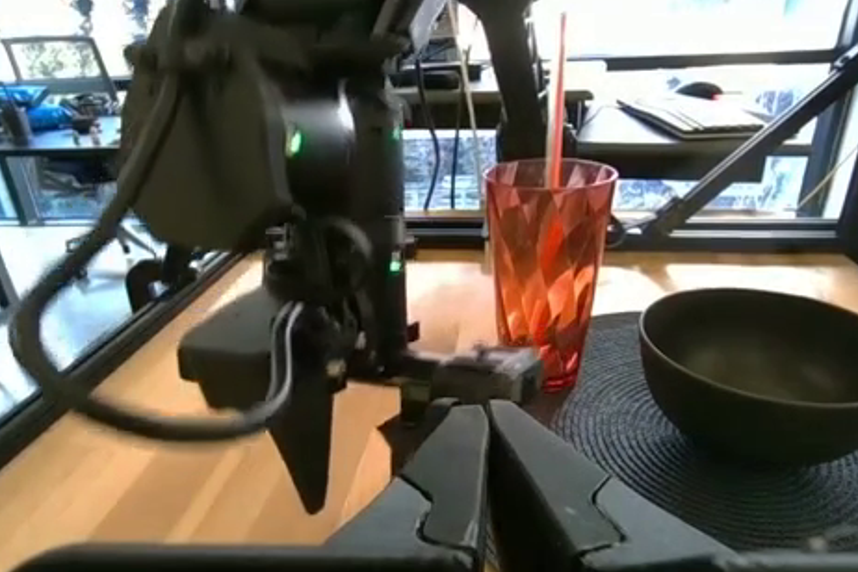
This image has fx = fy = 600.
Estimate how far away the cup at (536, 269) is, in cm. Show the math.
Physical size ≈ 7.6 cm
Edges: (493, 261), (597, 281)
Size in the image = √((597 - 493)² + (281 - 261)²) = 106 px
Distance = focal length × physical size / size in the image = 600 × 7.6 / 106 = 43.0 cm
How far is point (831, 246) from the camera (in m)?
0.684
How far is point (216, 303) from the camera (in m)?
0.632
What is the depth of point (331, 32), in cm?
22.1
